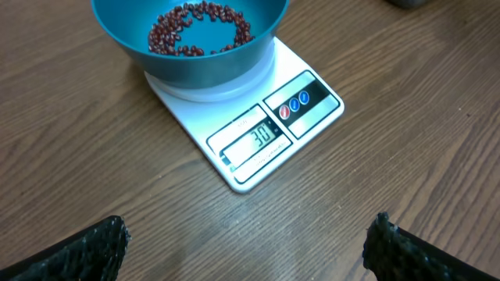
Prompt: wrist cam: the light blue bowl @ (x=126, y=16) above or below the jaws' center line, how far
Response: Up by 73 mm

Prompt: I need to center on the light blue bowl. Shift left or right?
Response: Left

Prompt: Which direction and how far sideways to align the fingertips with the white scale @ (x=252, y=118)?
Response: Right by 2 mm

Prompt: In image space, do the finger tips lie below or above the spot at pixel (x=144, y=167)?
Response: Below

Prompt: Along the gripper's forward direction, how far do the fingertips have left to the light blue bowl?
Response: Approximately 194 mm

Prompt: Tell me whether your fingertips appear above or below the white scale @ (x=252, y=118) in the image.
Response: Below

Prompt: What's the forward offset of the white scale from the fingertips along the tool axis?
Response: Approximately 169 mm

